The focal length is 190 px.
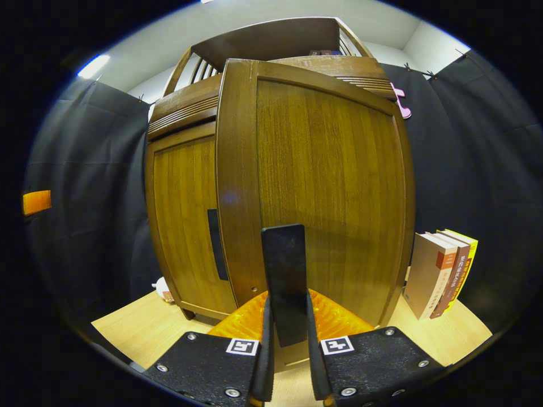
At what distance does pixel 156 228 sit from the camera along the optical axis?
1.312 ft

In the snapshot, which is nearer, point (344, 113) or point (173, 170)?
point (344, 113)

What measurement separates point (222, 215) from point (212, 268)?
0.300 meters

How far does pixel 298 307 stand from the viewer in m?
0.120

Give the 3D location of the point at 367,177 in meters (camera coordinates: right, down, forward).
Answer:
(0.123, -0.039, 0.206)

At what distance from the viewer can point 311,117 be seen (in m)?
0.175

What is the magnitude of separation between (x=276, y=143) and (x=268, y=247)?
0.360 feet

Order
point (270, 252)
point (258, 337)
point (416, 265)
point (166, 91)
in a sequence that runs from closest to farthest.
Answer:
point (258, 337), point (270, 252), point (166, 91), point (416, 265)

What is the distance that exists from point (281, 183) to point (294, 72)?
15.7 cm

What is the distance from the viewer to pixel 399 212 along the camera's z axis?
0.775ft

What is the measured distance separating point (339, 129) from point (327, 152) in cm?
4.0

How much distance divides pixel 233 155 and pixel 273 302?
0.137 m

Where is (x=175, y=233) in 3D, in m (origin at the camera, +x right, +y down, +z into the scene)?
(-0.237, 0.081, 0.393)

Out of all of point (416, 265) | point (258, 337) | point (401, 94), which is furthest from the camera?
point (401, 94)

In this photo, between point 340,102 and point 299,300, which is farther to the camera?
point 340,102

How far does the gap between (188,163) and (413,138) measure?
1021 mm

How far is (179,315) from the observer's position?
49.4cm

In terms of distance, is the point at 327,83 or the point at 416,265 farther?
the point at 416,265

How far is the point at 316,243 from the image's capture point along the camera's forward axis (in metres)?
0.182

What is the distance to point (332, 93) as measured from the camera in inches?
7.07

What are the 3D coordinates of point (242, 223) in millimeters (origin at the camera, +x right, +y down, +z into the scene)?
(-24, 19, 152)

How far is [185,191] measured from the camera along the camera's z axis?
0.376m

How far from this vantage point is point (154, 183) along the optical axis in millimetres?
383
